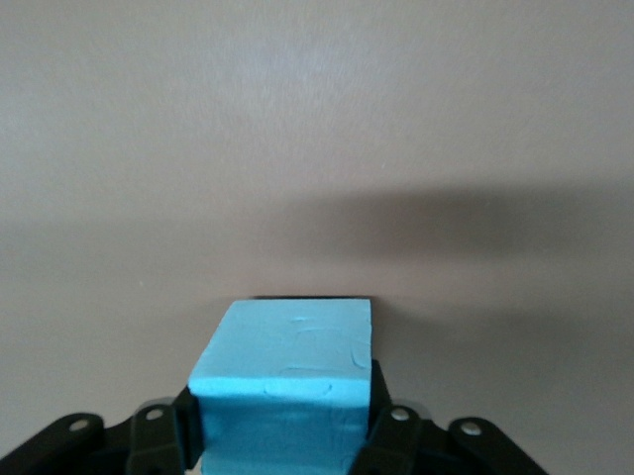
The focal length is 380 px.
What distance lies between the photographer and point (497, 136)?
6.24 inches

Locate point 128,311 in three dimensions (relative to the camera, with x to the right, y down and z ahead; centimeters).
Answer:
(-10.8, 4.1, 21.5)

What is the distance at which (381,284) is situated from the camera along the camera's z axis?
7.23 inches

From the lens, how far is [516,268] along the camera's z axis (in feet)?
0.557

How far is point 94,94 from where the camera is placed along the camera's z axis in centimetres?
18.8

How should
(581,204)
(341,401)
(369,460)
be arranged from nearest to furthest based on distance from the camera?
(369,460), (341,401), (581,204)

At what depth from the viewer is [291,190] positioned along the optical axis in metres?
0.181

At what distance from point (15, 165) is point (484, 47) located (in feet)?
0.790

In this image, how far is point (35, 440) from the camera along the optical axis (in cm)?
10.1

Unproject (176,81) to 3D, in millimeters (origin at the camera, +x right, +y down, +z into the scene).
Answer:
(-67, -74, 179)

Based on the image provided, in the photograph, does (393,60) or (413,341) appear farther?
(413,341)

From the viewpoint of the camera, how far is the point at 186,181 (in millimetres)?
190

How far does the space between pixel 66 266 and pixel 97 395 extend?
83 mm

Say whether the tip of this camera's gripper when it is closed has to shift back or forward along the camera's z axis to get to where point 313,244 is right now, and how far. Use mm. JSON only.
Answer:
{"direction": "forward", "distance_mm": 22}

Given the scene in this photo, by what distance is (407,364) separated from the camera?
0.191 metres

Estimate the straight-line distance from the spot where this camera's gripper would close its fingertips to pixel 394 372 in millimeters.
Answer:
58

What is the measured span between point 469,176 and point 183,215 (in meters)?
0.138

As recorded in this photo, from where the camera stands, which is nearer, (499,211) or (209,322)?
(499,211)

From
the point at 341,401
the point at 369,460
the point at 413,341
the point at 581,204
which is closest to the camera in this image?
the point at 369,460

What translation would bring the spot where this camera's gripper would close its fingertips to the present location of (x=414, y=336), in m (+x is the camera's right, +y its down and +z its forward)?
(0.057, -0.012, 0.023)

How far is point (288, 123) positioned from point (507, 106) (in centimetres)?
9.3

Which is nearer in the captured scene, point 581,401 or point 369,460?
point 369,460

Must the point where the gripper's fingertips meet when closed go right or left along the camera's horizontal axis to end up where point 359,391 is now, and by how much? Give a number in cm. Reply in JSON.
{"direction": "right", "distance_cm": 2.3}

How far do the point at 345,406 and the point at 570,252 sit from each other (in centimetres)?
12.0

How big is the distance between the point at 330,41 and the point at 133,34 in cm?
9.4

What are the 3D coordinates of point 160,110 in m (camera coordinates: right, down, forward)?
(-0.076, -0.062, 0.184)

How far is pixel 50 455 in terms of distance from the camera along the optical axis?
0.095m
